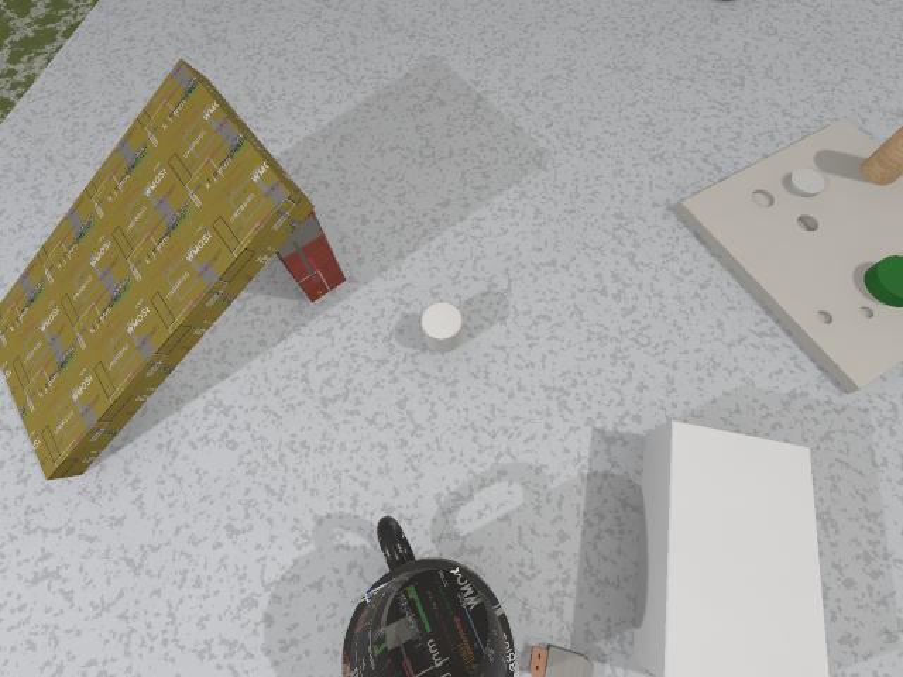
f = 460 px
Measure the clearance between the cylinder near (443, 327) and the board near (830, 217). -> 22.1 cm
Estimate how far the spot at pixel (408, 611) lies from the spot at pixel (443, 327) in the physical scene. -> 18.5 cm
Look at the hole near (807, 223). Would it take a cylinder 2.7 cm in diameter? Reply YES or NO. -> NO
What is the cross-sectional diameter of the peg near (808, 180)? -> 2.7 cm
